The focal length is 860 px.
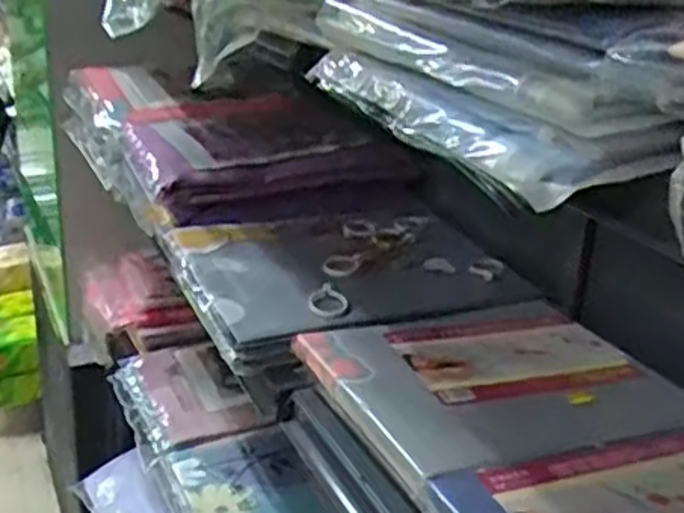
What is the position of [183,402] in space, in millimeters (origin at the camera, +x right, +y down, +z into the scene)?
(-239, 219, 1303)

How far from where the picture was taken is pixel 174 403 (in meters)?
1.290

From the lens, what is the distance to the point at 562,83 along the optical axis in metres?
0.389

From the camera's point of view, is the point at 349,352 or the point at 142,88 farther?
the point at 142,88

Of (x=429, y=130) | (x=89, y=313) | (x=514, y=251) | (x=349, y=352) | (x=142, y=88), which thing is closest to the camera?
(x=429, y=130)

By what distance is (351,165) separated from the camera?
1233 millimetres

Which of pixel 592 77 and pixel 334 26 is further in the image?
pixel 334 26

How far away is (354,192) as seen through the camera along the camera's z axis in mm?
1221

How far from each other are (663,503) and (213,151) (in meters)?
0.713

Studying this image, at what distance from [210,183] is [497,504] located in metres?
0.624

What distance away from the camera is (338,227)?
3.611 ft

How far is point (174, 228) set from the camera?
1.050 m

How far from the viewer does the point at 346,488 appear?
2.369 ft

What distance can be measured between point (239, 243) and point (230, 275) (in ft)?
0.219

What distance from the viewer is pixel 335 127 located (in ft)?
3.946

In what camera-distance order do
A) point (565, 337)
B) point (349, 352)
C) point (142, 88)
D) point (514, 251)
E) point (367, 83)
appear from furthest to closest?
point (142, 88) > point (514, 251) > point (565, 337) > point (349, 352) > point (367, 83)

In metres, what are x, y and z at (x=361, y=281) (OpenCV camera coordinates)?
(0.023, 0.029, 0.994)

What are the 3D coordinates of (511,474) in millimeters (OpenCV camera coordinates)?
(124, 160, 632)

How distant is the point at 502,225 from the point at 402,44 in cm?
56.5

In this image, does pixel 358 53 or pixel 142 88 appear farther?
pixel 142 88

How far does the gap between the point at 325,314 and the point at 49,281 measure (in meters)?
2.141

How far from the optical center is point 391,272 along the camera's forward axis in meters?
1.009

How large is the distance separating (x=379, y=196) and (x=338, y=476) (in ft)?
1.694
